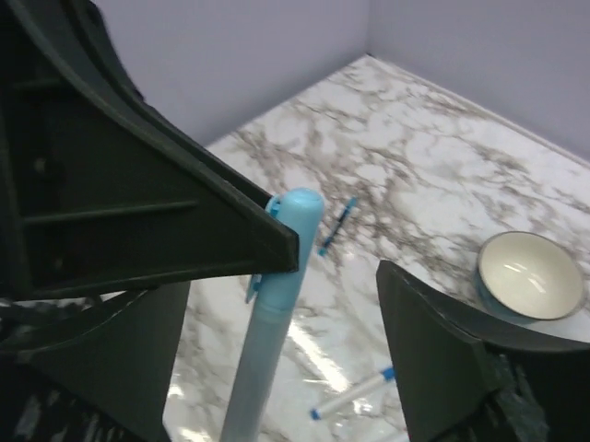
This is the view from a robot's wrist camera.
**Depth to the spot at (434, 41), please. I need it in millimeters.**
692 millimeters from the camera.

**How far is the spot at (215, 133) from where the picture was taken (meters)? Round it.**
Roughly 0.73 meters.

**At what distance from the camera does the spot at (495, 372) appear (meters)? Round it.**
The spot at (495, 372) sits about 0.06 meters away.

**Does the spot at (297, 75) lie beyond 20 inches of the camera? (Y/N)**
Y.

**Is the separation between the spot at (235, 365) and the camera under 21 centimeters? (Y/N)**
N.

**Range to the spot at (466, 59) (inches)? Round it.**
26 inches or so.

